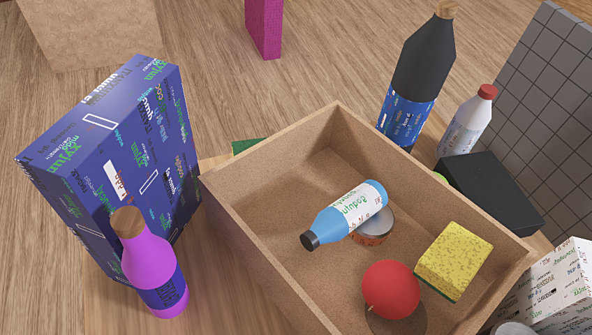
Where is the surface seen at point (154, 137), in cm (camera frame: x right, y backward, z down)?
(-17.4, -44.8, -3.7)

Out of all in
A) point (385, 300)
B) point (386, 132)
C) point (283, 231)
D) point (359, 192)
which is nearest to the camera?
point (385, 300)

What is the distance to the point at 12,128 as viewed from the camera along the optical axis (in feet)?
5.619

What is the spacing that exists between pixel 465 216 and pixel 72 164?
531mm

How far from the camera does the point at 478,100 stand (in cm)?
65.1

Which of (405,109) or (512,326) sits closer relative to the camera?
(512,326)

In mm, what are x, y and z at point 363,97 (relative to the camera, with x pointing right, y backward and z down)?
(380, -2056, -396)

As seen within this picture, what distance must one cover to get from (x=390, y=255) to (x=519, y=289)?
0.615ft

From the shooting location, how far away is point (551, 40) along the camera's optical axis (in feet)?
2.467

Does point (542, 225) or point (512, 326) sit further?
point (542, 225)

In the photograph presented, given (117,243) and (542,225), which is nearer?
(117,243)

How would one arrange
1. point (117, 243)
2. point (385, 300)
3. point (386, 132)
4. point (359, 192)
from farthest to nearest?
point (386, 132) > point (359, 192) > point (385, 300) > point (117, 243)

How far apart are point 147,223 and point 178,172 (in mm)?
85

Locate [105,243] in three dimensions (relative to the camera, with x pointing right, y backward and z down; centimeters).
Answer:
(-22.7, -43.3, 9.0)

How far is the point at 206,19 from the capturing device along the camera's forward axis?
8.034 ft

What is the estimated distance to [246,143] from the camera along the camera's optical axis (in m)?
0.709

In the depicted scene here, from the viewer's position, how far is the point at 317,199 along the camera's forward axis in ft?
2.227

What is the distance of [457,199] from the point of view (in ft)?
1.851

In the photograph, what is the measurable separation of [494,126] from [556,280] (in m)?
0.588

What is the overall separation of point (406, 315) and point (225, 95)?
1.670m

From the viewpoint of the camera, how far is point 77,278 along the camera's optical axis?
4.249 feet

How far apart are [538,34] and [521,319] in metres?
0.604

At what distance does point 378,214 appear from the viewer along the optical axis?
0.627m
